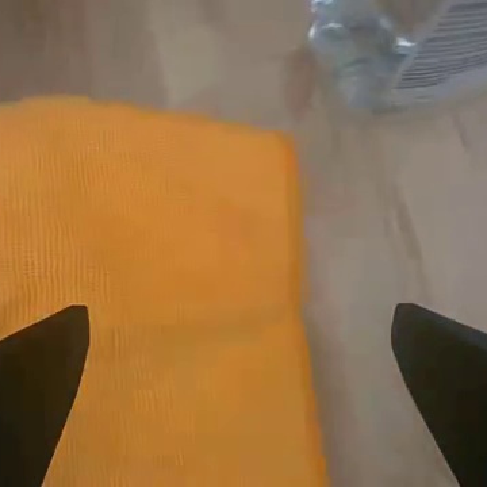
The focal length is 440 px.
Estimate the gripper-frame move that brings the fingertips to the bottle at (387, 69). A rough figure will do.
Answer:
It needs 7 cm right, 6 cm up and 12 cm forward.
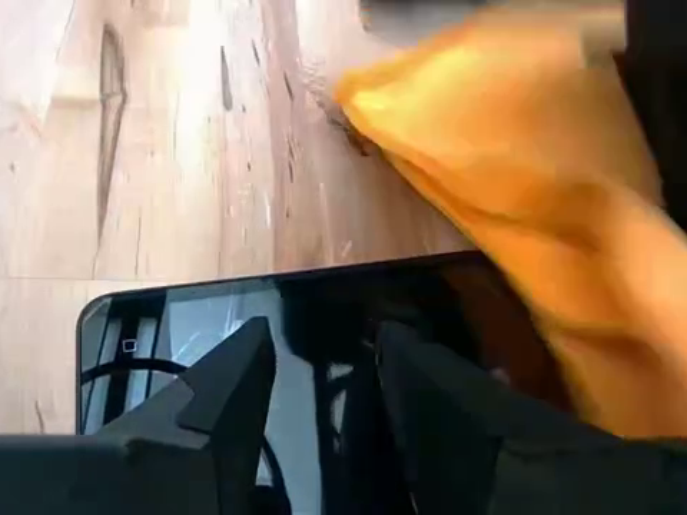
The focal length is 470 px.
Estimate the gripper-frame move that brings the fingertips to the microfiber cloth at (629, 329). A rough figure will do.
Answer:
It needs 7 cm right, 1 cm up and 1 cm back.
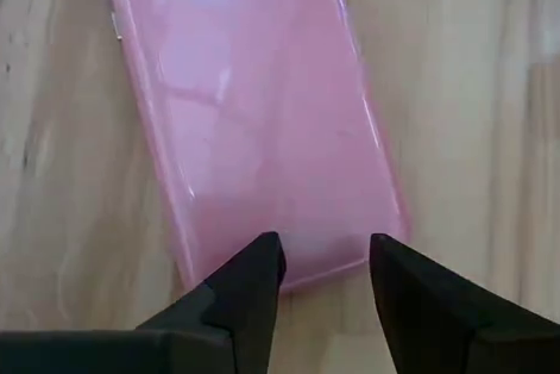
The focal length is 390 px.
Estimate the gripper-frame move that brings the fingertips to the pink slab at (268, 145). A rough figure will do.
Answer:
It needs 2 cm left, 3 cm up and 1 cm forward.
